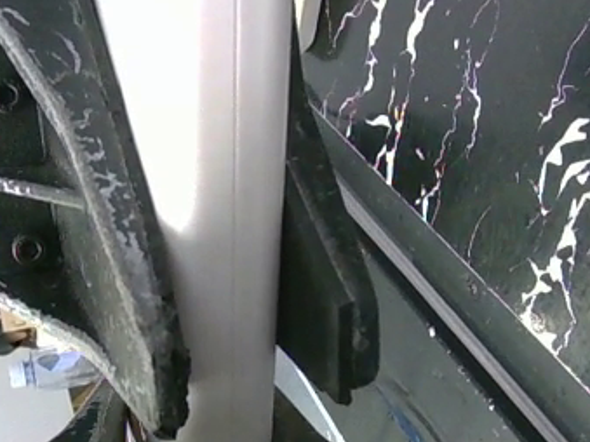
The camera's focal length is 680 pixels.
How far is it from the spot at column 115, row 277 over to the remote control at column 232, row 228?
That's roughly 15 mm.
What's the distance to the remote control at column 232, row 228 from the camera position?
Approximately 83 mm.
Is the spot at column 232, row 376 less than 220 mm from the camera? Write 1 for yes and 0 for no.
1
Find which of the spot at column 248, row 127 and the spot at column 585, row 281 lies farther from the camera.
The spot at column 585, row 281 is the more distant one.
